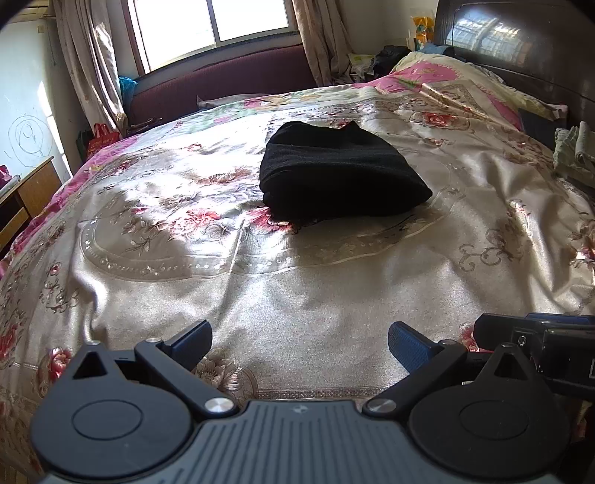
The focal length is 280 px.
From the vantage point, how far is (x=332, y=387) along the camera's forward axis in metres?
0.175

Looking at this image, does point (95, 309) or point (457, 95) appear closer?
point (95, 309)

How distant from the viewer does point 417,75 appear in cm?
78.0

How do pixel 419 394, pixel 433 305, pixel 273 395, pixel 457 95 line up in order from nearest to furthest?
1. pixel 419 394
2. pixel 273 395
3. pixel 433 305
4. pixel 457 95

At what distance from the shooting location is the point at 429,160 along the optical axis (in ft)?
1.404

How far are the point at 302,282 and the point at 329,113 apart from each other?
0.649 meters

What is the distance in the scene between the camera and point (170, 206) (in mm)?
423

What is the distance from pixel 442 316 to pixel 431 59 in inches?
45.29

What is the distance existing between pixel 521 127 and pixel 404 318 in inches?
26.26

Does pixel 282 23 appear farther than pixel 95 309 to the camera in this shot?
Yes

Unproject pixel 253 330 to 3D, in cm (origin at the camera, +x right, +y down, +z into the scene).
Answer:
(-3.8, 5.8, 21.8)

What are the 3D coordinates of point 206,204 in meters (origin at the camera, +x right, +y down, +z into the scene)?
(-0.143, -0.083, 0.406)

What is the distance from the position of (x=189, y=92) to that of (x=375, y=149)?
2.050 m

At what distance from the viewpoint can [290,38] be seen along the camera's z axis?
68.60 inches

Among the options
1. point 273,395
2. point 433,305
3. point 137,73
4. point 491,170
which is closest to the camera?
point 273,395

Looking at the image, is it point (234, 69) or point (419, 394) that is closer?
point (419, 394)

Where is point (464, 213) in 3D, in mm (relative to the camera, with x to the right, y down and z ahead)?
(204, -56, 299)

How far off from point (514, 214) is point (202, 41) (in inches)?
100.86

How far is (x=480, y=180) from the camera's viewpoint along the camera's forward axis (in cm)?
35.6

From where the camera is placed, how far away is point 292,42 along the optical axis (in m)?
1.761

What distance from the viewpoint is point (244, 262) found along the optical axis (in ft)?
0.959

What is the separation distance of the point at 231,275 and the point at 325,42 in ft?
7.301

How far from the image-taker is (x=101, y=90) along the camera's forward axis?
4.940ft
